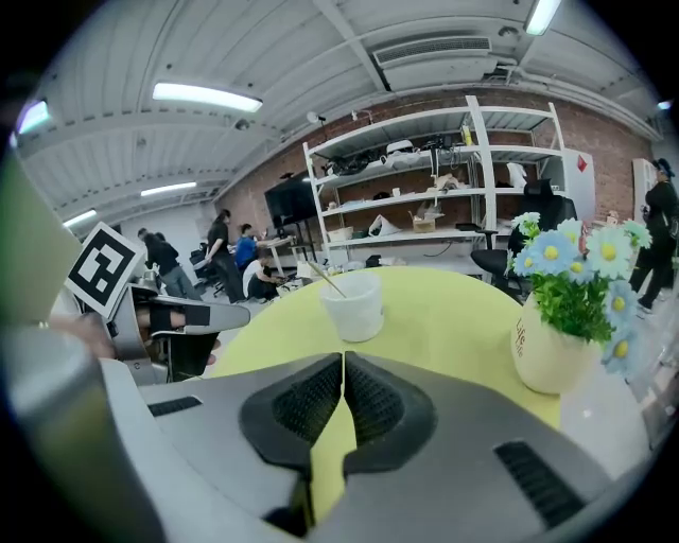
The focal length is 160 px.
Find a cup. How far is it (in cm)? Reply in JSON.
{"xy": [357, 315], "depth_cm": 23.7}
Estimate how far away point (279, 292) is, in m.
2.383
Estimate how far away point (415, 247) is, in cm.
239.1
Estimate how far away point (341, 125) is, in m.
2.187
